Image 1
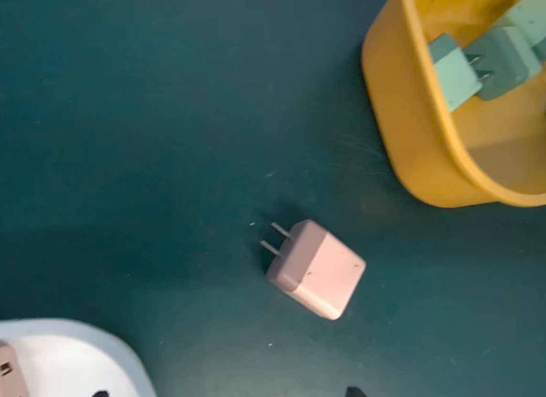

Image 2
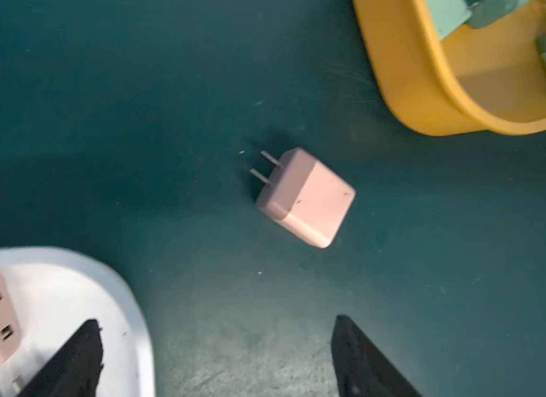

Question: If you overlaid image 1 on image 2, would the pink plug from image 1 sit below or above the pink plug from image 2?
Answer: below

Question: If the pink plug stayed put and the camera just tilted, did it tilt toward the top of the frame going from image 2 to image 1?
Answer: yes

